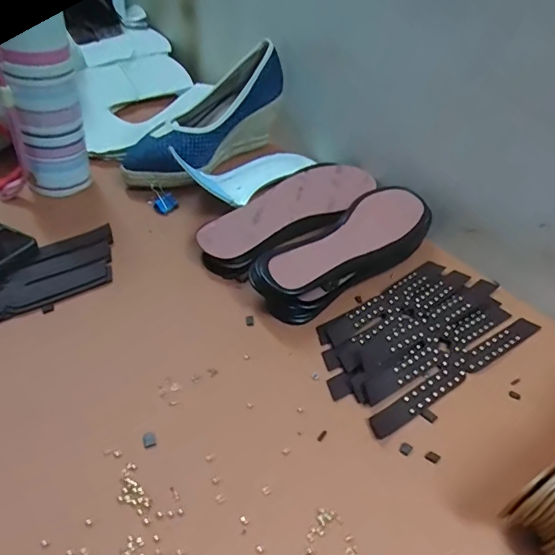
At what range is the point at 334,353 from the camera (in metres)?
0.413

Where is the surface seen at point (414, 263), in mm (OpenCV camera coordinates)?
(147, -15, 503)

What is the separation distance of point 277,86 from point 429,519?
481 mm

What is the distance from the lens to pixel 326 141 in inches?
23.61

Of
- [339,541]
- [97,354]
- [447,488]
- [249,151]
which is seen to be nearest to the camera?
[339,541]

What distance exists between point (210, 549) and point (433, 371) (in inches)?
9.07

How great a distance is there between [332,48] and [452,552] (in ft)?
1.685

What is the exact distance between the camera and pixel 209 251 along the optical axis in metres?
0.449

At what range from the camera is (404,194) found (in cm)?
49.7

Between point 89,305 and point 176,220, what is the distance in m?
0.133

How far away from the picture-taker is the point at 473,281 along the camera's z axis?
49.8 centimetres

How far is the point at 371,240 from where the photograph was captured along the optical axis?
0.451m

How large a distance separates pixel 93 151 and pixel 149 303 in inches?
7.34

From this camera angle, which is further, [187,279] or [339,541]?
[187,279]

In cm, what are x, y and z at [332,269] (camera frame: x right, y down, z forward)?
(5.0, -0.7, 42.5)

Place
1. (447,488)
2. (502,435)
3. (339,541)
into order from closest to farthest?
(339,541) → (447,488) → (502,435)

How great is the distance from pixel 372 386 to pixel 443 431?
6.5cm

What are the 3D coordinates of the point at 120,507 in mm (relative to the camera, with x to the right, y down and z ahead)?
(-102, 149, 305)

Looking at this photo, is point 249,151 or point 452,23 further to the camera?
point 249,151

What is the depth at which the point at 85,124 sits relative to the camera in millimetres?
469

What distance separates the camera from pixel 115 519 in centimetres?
30.0

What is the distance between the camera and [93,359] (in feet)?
1.486

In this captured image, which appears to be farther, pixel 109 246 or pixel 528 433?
pixel 109 246
